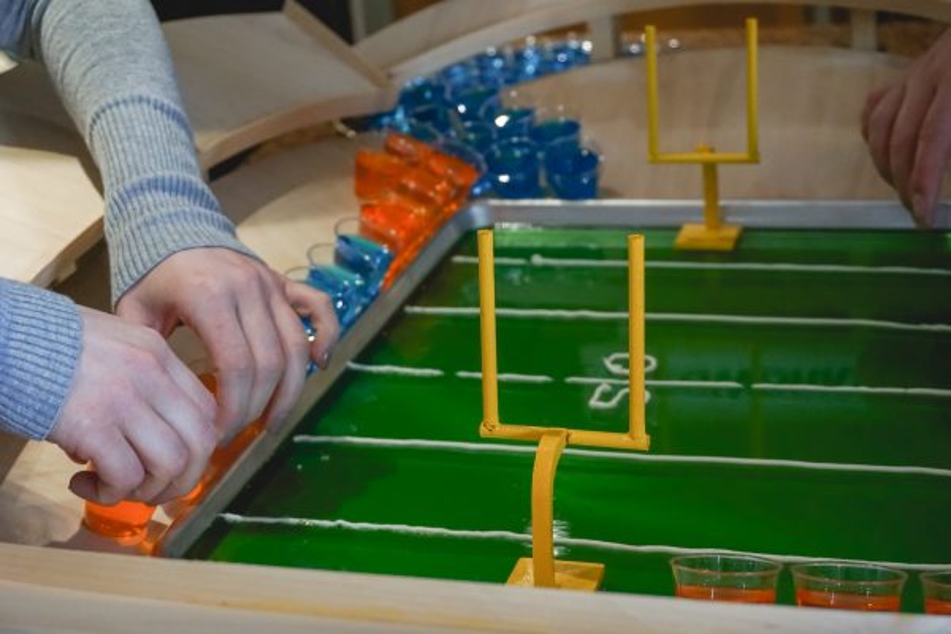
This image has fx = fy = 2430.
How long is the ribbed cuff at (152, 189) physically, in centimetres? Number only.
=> 8.9
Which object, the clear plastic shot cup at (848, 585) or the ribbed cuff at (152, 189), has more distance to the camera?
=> ribbed cuff
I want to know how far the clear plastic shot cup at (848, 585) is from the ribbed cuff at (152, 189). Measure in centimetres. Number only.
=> 45.5
